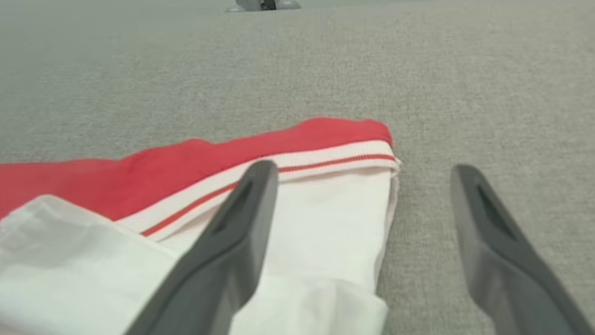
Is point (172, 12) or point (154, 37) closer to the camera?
point (154, 37)

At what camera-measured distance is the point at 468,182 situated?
96 millimetres

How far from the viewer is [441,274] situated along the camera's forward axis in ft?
0.504

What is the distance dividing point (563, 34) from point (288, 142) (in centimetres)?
21.8

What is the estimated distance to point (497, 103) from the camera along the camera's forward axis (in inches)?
8.84

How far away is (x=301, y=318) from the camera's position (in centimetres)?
13.2

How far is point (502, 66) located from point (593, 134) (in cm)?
7.6

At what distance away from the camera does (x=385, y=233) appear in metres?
0.163

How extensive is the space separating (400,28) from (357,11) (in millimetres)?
50

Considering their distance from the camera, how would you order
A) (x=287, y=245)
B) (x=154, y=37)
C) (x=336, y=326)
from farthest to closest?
(x=154, y=37), (x=287, y=245), (x=336, y=326)

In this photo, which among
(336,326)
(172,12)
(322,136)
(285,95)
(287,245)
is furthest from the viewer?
(172,12)

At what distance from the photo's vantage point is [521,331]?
0.066 meters

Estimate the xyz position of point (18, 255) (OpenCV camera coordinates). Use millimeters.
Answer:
(-86, 28, 151)

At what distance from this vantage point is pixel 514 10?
324mm

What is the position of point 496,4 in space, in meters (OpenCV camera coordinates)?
(0.158, -0.132, 0.339)

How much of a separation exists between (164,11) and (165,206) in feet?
2.077

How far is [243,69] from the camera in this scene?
28.7 cm

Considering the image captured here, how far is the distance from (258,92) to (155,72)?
80mm

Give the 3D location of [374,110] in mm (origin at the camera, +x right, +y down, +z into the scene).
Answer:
(41, -31, 233)

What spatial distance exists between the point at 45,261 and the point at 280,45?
20.7 centimetres

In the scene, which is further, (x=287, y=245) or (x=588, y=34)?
(x=588, y=34)

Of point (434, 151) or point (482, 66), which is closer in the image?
point (434, 151)

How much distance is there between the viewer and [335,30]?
32.6cm
